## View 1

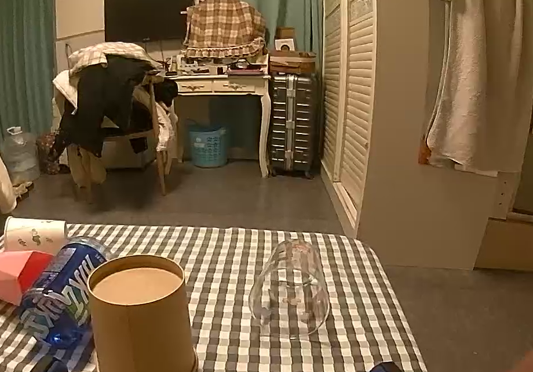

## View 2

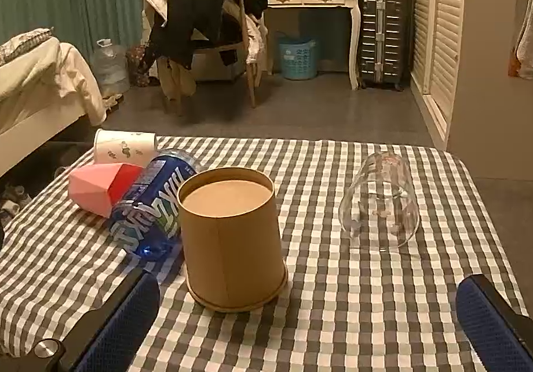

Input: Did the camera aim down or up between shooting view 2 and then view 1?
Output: up
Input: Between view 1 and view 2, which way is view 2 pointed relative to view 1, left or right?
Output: left
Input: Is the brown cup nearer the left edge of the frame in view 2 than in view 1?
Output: no
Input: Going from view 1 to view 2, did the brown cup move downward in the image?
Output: no
